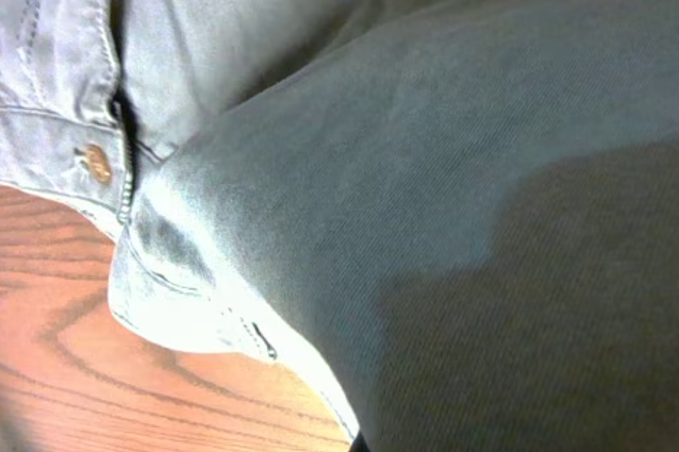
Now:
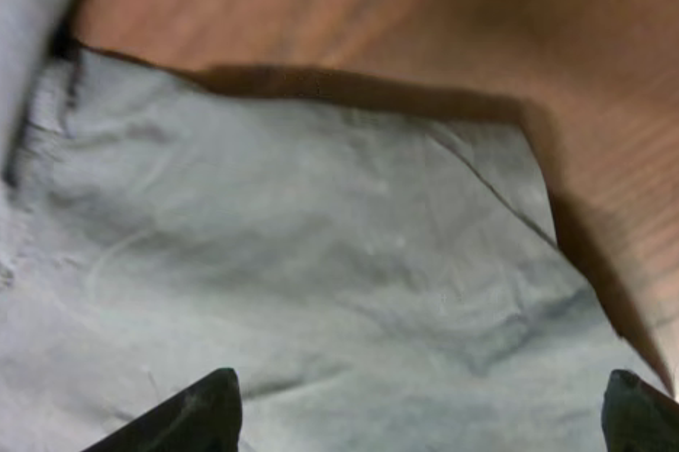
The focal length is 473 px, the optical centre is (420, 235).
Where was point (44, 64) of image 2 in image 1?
out of view
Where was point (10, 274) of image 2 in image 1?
out of view
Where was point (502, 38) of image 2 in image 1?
out of view
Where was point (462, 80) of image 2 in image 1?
out of view
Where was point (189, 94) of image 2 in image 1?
out of view
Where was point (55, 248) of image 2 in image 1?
out of view
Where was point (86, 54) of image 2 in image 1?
out of view
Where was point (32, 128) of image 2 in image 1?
out of view
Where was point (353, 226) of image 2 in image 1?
out of view
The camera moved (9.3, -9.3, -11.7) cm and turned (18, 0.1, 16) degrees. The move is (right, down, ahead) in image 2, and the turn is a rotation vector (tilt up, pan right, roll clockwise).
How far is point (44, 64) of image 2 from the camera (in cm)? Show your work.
In image 1: out of view, so can't triangulate
Estimated depth ≈ 25.5 cm
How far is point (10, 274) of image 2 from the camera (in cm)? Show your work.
In image 1: out of view, so can't triangulate
Estimated depth ≈ 29.4 cm
